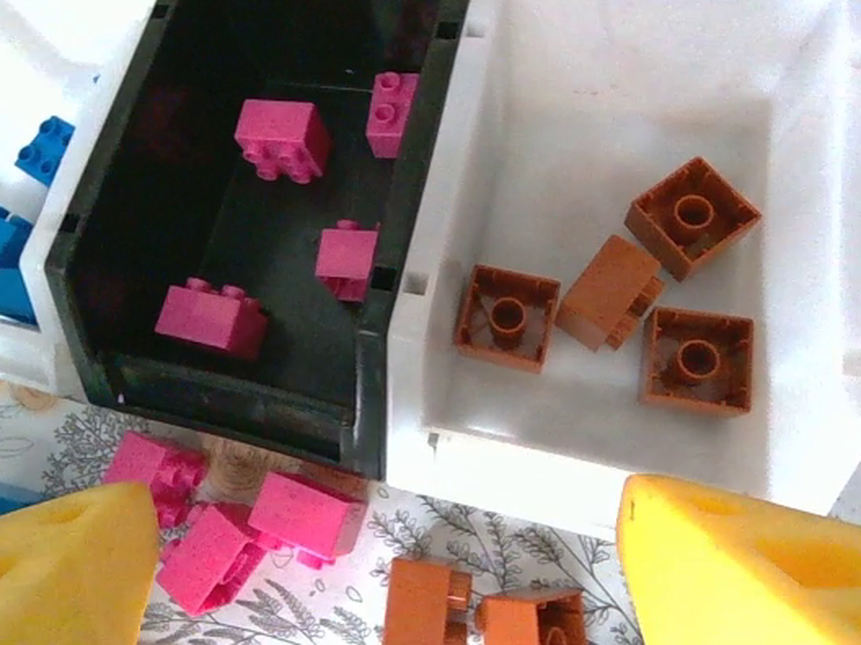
**Question:** Is the robot's tool lined up with the black container at x=415, y=206, allowing 1 in of error?
[a] Yes
[b] No
**Answer:** a

**Question:** What forward advance puts the fingertips level with the black container at x=415, y=206?
[a] 2.5 in
[b] 4.4 in
**Answer:** b

